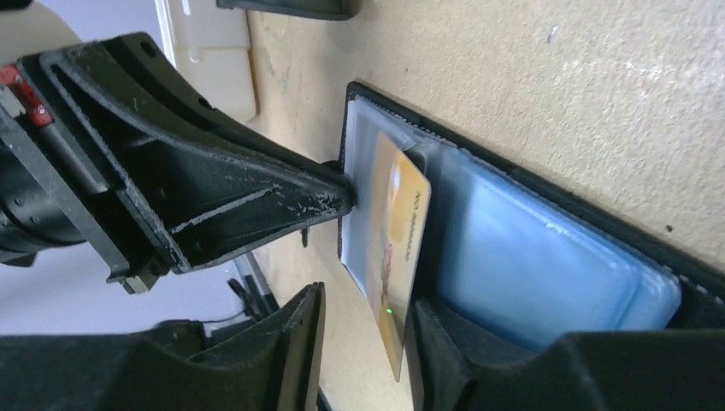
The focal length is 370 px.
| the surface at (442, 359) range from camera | 0.09 meters |
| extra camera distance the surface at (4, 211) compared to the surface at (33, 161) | 0.02 meters |
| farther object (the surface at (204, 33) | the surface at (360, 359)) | The surface at (204, 33) |
